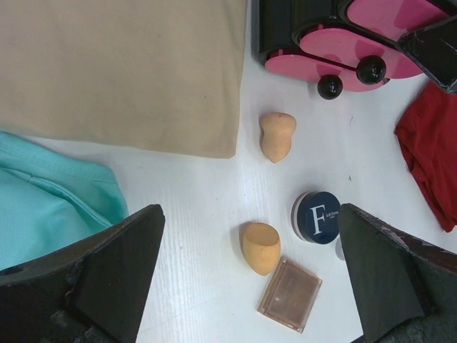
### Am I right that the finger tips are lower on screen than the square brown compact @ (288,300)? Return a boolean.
False

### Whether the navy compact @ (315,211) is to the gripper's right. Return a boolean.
True

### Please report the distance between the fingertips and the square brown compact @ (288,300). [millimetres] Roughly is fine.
249 millimeters

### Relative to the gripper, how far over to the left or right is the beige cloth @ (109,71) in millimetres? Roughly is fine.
Left: 117 millimeters

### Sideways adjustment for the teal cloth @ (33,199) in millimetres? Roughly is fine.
Left: 159 millimeters

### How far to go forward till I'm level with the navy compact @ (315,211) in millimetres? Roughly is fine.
116 millimeters

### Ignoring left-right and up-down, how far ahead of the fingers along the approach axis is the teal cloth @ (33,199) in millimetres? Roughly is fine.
47 millimeters

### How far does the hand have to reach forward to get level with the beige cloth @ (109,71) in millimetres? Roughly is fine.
147 millimeters

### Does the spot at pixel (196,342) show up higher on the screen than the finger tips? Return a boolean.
False

